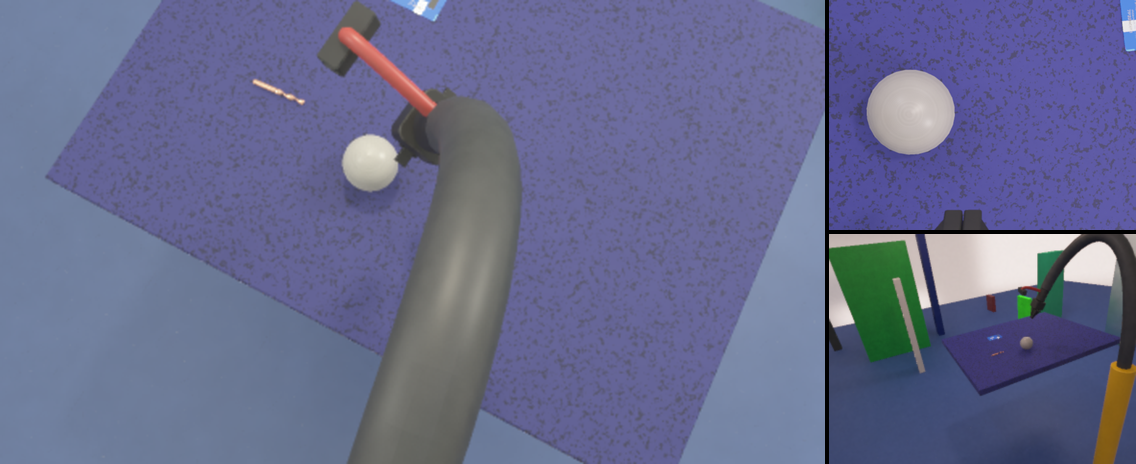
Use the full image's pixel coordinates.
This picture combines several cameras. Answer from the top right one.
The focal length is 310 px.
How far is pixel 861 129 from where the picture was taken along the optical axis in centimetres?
27.7

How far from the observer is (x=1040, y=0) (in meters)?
0.297

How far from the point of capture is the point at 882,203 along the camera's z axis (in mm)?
283

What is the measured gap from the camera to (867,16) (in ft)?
0.897

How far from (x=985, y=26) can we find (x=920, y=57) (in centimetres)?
6.6

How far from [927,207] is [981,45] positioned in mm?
158

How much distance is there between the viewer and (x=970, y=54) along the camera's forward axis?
28.9 centimetres

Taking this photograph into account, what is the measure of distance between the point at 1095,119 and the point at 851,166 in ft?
0.771

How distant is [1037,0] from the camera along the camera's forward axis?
0.974ft

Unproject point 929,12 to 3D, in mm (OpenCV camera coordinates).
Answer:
(-47, -92, 281)

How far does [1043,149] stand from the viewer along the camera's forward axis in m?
0.305

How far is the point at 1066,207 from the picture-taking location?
31.2 cm

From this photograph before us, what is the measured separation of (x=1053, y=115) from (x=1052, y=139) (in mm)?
24

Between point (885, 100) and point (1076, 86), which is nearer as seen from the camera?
point (885, 100)

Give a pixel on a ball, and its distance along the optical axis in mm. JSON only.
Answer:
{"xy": [910, 111], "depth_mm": 218}

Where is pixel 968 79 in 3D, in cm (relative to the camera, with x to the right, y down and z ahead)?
(-1.3, -3.3, 29.0)

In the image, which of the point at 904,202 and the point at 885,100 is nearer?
the point at 885,100
